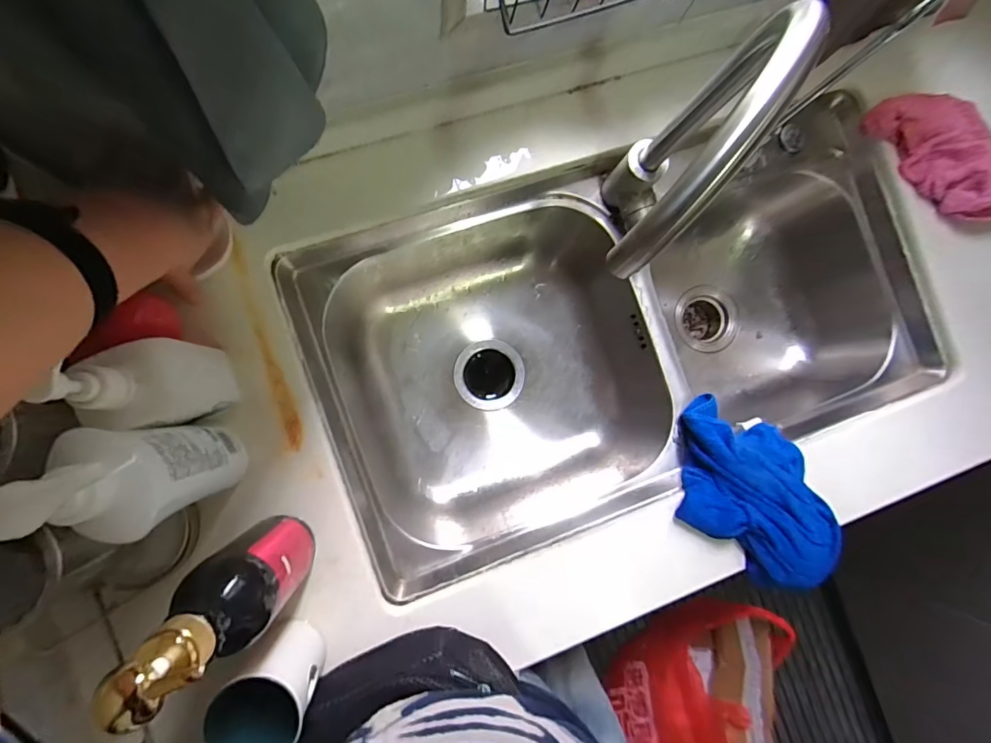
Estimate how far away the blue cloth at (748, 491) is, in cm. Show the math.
Opposite edges: (677, 428), (839, 559)
Physical size ~ 23.7 cm
Size in the image = sqrt((839 - 677)**2 + (559 - 428)**2) = 208 px
Focal length ~ 470 px
Depth = focal length * physical size / size in the image = 470 * 23.7 / 208 = 53.6 cm
